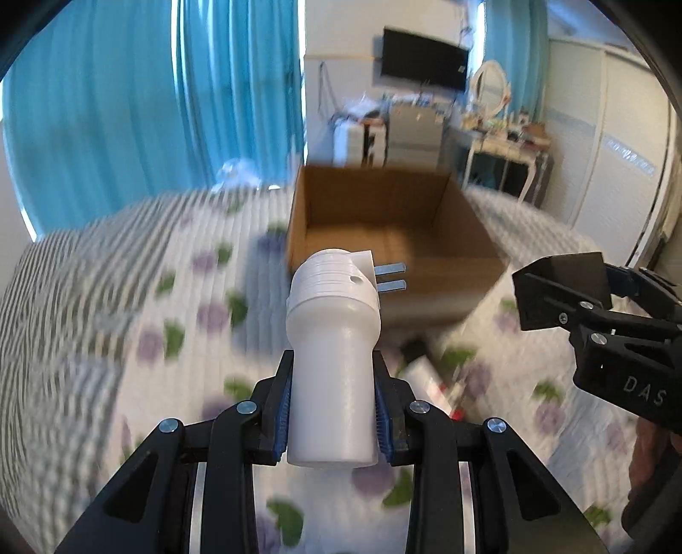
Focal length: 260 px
<question>How far does the surface at <439, 137> lie from the point of view of this shot? Answer in inches.</question>
<answer>57.8 in</answer>
<question>How far does the camera sit from the surface at <273, 328>? Answer in inches.</question>
<answer>11.4 in</answer>
<question>Please report the distance between the lens and the surface at <382, 114>. Answer in inches.</question>
<answer>54.6 in</answer>
<question>Which is closer to where the photo was taken from, the surface at <436, 296> or the surface at <359, 85>?</question>
<answer>the surface at <436, 296></answer>
<question>Work out how far the surface at <415, 177> is from the surface at <359, 85>. Answer in inches.</question>
<answer>69.8 in</answer>
<question>Looking at this photo, is the surface at <498, 197> or the surface at <415, 177> farther from where the picture was taken?</question>
<answer>the surface at <498, 197></answer>
